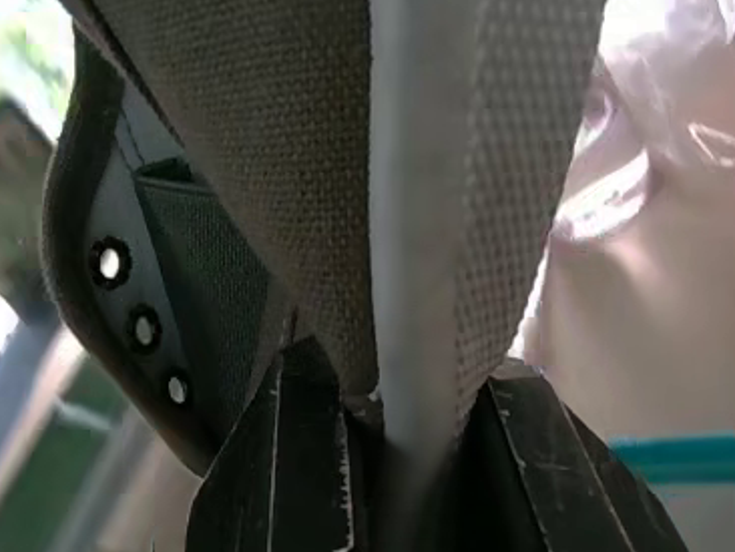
From the viewpoint of this photo, the point at (254, 239) is 7.3 centimeters away.
From the viewpoint of this photo, the point at (322, 219) is 6.8 centimeters away.
From the viewpoint of this photo, the point at (711, 286) is 31.1 centimeters away.
From the viewpoint of this photo, the point at (585, 338) is 33.4 centimeters away.
From the viewpoint of this photo, the point at (266, 173) is 6.8 centimeters away.
